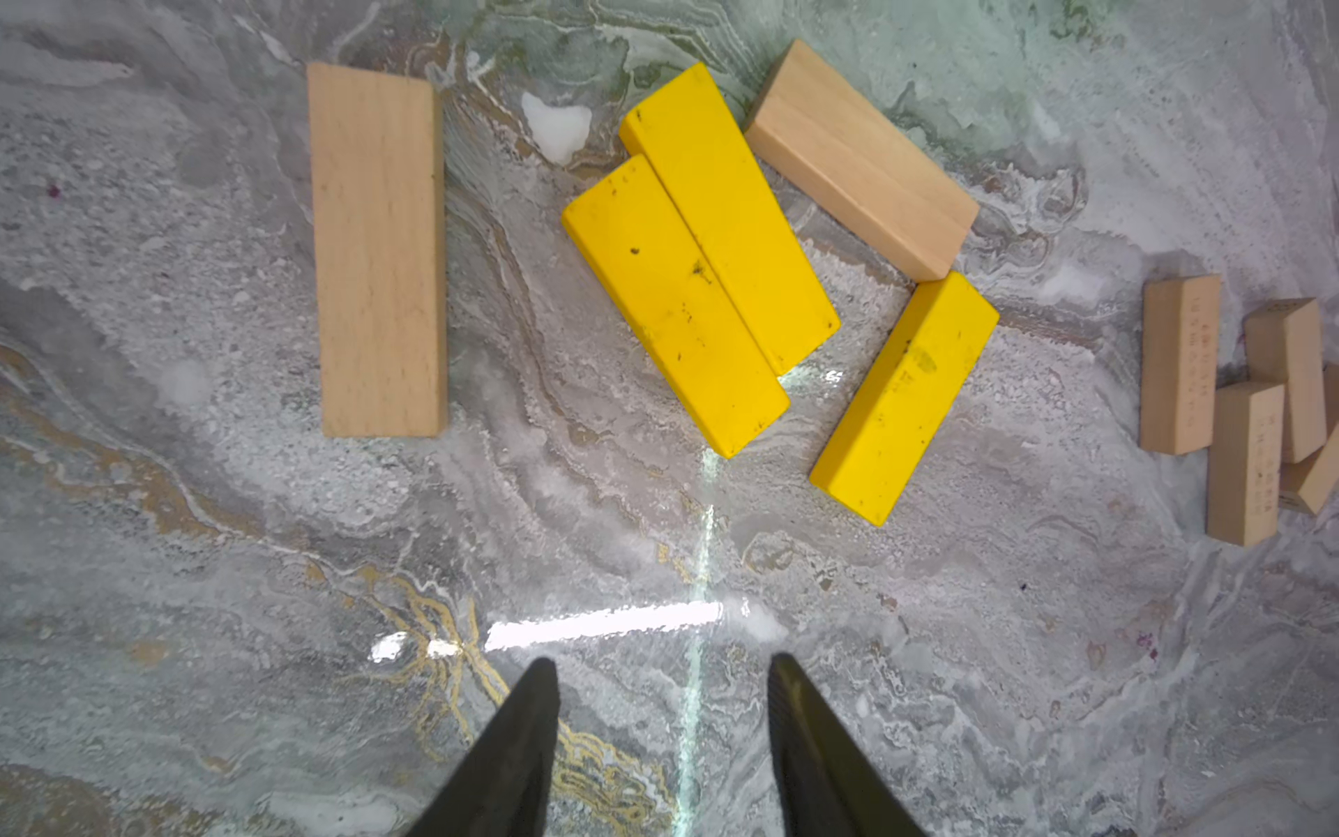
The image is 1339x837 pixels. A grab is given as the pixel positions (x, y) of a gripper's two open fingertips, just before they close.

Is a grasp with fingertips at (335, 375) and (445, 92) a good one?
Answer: No

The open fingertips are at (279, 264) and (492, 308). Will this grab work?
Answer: Yes

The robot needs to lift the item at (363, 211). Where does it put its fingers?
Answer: [[287, 260], [487, 276]]

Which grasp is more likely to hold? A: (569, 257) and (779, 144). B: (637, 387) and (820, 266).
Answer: B

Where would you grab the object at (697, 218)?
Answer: [[609, 342], [783, 201]]

